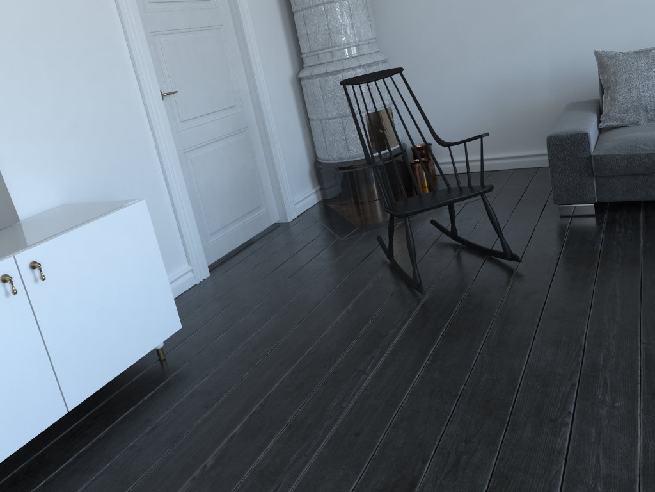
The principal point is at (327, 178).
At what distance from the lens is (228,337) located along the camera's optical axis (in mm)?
2609

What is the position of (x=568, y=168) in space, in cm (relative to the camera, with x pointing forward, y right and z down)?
(310, 133, -5)

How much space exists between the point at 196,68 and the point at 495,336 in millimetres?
2457

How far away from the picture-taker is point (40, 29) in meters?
2.65

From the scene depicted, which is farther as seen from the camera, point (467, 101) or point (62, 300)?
point (467, 101)

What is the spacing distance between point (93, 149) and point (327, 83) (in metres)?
1.88

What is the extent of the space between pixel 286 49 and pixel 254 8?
17.6 inches

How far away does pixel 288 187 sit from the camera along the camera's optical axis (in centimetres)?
427

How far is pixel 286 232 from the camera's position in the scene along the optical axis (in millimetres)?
4002

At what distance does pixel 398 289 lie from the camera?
273 cm

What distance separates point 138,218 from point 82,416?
0.80 meters

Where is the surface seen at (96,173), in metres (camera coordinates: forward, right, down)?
(2.86, -1.17, -0.02)

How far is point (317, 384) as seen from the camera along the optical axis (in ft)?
6.89

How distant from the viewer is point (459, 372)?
6.52ft

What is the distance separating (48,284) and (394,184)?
9.30 feet

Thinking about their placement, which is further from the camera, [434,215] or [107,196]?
[434,215]

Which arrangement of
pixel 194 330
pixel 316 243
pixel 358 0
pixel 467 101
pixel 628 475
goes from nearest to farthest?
pixel 628 475
pixel 194 330
pixel 316 243
pixel 358 0
pixel 467 101

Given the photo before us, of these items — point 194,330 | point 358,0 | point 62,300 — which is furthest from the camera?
point 358,0

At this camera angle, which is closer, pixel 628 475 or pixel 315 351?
pixel 628 475

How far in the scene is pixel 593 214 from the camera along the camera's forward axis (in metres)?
3.12

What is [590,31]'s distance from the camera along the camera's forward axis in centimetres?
388

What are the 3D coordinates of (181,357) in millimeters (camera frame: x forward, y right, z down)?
(2522, -654, 798)

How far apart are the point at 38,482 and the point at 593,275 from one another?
7.49 ft
